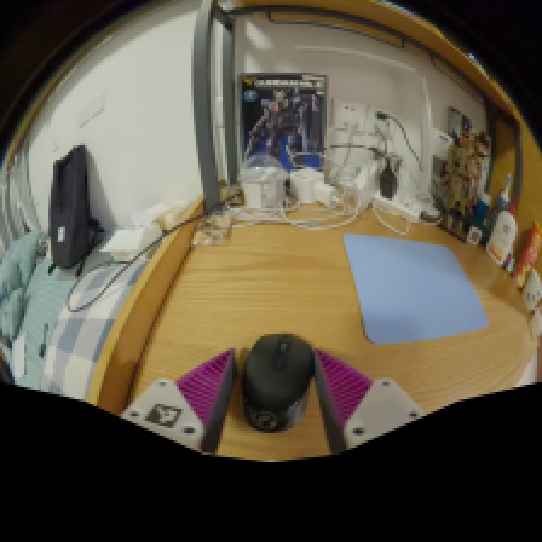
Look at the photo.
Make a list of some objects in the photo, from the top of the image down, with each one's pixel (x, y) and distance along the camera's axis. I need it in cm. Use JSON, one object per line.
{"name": "Gundam model box", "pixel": [281, 114], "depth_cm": 37.0}
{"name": "white power adapter", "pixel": [303, 180], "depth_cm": 41.1}
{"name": "clear plastic container", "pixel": [264, 182], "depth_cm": 35.5}
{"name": "white charging cable", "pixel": [349, 189], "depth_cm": 40.1}
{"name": "white power adapter", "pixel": [325, 194], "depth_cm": 41.0}
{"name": "white power strip", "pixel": [410, 209], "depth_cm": 38.8}
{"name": "blue mouse pad", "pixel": [407, 291], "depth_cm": 25.9}

